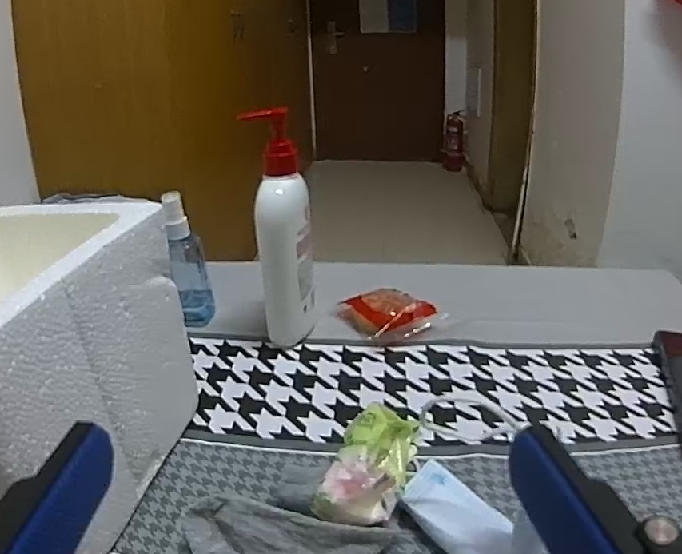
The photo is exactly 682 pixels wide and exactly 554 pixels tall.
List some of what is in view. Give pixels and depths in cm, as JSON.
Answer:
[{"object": "blue spray bottle", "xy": [189, 264], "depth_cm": 43.7}, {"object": "foam box", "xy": [13, 352], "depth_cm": 16.8}, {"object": "grey cloth", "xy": [277, 548], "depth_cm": 23.1}, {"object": "light blue face mask", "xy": [461, 532], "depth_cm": 23.7}, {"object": "pump bottle", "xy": [285, 256], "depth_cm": 38.7}, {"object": "red packet", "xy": [389, 313], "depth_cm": 43.0}]

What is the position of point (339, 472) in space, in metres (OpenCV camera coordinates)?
(0.000, 0.104, 0.247)

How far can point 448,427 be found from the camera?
1.093 ft

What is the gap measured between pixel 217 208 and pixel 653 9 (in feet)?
5.330

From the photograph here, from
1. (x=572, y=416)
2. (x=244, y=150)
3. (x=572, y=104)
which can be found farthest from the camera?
(x=244, y=150)

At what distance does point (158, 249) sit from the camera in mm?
287

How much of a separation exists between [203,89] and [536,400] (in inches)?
62.11

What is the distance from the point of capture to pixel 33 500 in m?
0.071

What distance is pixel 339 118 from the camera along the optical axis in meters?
3.802

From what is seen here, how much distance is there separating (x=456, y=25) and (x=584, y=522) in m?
3.930

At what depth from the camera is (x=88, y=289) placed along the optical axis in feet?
0.713

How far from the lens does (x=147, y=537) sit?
0.247 meters

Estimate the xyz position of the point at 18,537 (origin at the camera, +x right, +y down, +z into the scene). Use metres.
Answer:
(-0.054, 0.044, 0.061)

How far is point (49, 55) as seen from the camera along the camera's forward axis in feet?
4.184

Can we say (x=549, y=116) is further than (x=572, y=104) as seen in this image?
Yes

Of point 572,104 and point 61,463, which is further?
point 572,104

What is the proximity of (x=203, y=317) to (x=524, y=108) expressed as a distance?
2.579m

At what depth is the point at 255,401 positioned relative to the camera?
0.362 m
